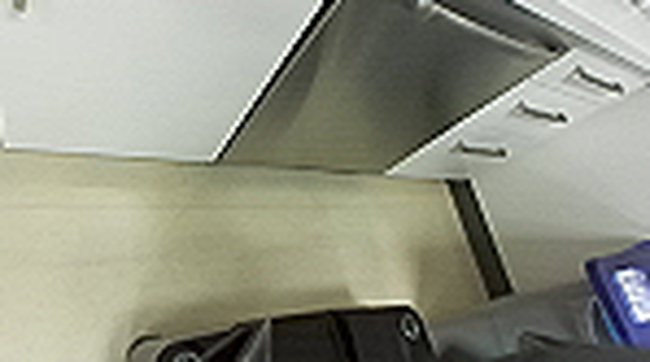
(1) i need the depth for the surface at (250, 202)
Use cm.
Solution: Approximately 120.2 cm
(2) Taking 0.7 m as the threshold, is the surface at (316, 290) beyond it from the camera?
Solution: Yes
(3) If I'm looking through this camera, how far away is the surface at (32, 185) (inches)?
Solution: Approximately 36.1 in
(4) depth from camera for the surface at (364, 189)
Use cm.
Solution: Approximately 148.3 cm
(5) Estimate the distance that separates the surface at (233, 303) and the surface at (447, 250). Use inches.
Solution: Approximately 35.7 in
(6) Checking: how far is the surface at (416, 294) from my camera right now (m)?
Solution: Approximately 1.403 m
